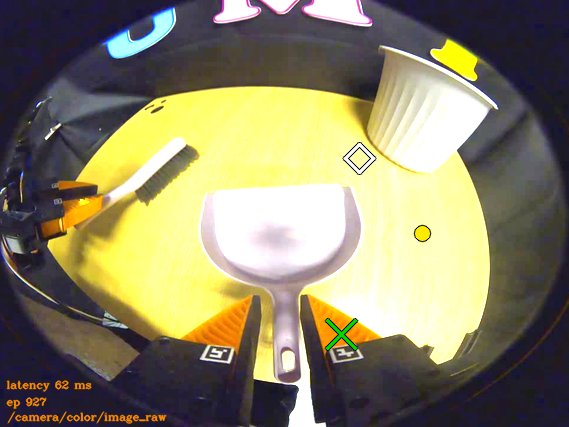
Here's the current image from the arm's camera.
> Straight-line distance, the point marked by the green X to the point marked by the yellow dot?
21.7 cm
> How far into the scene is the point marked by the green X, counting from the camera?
8.4 cm
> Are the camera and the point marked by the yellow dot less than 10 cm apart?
no
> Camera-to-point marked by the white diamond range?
28.2 cm
